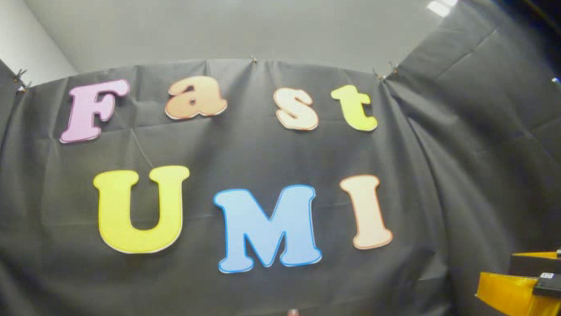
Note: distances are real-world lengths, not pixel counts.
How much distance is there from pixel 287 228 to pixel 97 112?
983mm

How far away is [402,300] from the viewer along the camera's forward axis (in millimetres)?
860

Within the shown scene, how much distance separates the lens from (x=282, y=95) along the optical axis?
121.7 centimetres

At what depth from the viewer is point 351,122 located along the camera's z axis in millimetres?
1255

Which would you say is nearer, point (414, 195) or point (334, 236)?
point (334, 236)

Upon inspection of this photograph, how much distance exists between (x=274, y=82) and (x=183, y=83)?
43.8 centimetres

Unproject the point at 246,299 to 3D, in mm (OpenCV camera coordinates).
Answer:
(-92, 540, 757)

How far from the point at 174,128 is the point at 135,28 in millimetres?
1971

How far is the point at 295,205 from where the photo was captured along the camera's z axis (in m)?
0.966

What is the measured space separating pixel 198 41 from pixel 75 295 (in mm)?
2643

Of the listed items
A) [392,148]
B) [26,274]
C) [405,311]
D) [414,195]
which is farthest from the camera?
[392,148]

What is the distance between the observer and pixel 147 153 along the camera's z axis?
910 millimetres

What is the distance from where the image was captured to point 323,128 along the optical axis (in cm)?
118.2

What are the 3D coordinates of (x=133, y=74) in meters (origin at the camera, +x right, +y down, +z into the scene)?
(-0.680, -0.521, 1.100)

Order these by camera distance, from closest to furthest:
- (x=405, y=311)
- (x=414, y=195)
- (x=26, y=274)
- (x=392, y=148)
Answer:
1. (x=26, y=274)
2. (x=405, y=311)
3. (x=414, y=195)
4. (x=392, y=148)

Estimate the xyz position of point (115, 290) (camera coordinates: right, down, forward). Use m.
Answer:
(-0.538, 0.496, 0.629)

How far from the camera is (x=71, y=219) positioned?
684 mm

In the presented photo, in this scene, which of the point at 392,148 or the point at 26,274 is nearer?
the point at 26,274

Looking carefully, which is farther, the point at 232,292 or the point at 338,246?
the point at 338,246

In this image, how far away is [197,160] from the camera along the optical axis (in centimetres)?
95.2

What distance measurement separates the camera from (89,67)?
7.455 ft

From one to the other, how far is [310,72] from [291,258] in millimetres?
1060

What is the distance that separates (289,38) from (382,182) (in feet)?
6.673
